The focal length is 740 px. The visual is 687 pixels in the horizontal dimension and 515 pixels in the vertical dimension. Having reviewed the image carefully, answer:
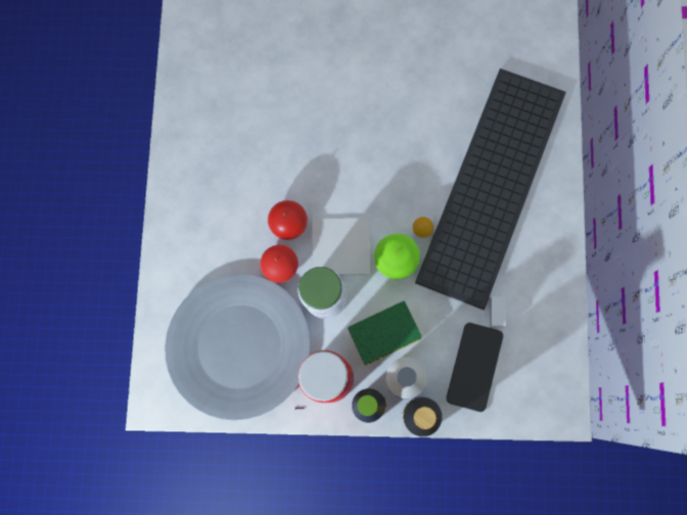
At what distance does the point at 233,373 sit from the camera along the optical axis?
4.262ft

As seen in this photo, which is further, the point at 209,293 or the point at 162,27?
the point at 162,27

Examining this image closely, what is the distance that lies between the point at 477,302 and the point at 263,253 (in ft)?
1.255

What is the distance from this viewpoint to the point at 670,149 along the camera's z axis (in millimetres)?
1202

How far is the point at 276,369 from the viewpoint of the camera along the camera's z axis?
50.93 inches

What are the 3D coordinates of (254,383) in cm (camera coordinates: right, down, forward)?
(-15.4, 21.9, 129.3)

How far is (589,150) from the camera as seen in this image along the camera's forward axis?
172.1cm

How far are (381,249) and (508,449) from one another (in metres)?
0.879

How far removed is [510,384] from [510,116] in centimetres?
48.2

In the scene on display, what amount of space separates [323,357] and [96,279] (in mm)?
1088

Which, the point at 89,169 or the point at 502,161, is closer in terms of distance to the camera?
the point at 502,161

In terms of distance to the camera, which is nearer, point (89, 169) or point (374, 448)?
point (374, 448)

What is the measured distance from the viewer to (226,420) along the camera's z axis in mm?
1288

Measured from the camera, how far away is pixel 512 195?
1.313 metres

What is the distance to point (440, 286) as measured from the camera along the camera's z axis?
129.4 centimetres

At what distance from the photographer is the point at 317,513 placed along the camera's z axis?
6.194 feet

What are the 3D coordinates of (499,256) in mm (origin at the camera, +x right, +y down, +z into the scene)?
(274, -1, 1297)
